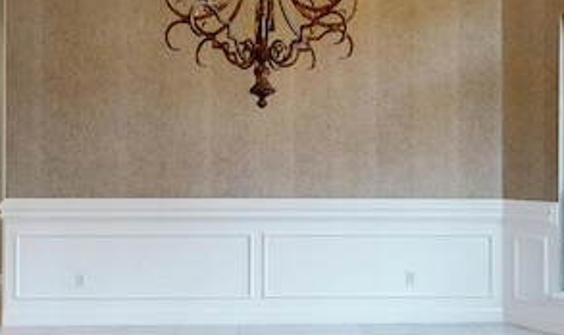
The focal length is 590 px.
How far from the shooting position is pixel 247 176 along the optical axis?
450cm

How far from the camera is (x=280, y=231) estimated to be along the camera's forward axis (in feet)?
14.8

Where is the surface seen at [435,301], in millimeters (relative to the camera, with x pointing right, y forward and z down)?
(1195, 4572, 1037)

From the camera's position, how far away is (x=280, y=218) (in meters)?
4.51

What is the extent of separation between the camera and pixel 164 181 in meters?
4.48

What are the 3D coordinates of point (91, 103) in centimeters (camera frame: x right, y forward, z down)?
(-144, 444, -49)

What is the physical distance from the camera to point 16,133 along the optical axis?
4413mm

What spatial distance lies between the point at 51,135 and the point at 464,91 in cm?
318

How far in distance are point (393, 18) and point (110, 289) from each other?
118 inches

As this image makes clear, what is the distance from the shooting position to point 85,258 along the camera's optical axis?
4.47 meters

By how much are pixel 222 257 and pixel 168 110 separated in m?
1.19

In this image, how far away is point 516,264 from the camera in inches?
177

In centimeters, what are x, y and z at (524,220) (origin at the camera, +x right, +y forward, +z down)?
(182, 443, 40)

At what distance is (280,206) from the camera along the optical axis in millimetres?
4502

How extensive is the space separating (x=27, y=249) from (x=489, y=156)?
3.60 metres

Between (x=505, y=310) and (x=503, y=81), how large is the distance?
1.77 metres

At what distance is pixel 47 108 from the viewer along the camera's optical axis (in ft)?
14.5

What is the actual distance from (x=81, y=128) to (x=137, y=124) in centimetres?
42
